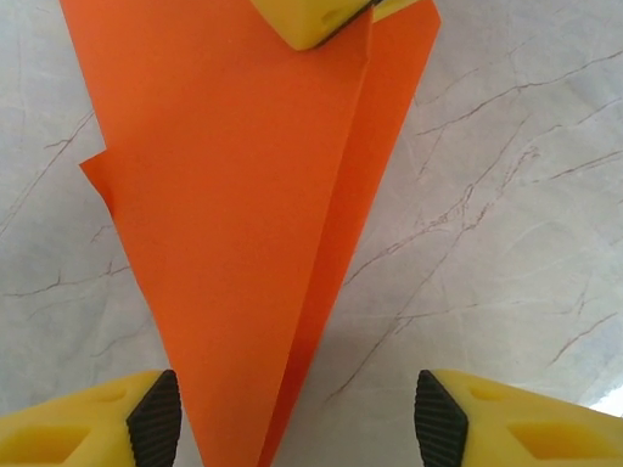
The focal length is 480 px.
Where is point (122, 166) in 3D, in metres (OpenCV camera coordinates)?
(-0.050, -0.018, 0.124)

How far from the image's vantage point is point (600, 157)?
116mm

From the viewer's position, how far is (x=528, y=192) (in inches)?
4.61

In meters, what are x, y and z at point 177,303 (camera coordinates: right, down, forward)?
(-0.033, 0.017, 0.116)

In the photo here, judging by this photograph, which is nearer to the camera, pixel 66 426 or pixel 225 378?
pixel 66 426

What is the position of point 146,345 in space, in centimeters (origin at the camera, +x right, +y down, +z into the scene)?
(-4.2, 2.9, 12.1)

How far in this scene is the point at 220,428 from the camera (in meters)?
0.111

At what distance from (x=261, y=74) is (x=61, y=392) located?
0.095 m

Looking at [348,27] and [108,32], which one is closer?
[348,27]

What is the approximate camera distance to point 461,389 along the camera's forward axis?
0.264ft

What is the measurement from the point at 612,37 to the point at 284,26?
9.1 centimetres

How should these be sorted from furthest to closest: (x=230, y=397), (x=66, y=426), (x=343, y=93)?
(x=230, y=397) > (x=343, y=93) > (x=66, y=426)

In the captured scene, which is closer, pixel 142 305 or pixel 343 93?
pixel 343 93

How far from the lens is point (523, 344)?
11.3 centimetres

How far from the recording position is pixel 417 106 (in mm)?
122

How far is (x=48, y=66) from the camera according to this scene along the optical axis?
134 millimetres

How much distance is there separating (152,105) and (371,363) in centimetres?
8.3

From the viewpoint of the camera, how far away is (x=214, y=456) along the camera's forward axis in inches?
4.40

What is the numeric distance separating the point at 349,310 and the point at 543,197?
0.177 feet

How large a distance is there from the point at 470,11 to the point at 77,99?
0.111m

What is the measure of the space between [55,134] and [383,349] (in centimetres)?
10.7

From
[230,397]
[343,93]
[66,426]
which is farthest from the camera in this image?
[230,397]

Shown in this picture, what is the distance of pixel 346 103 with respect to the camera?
89 millimetres
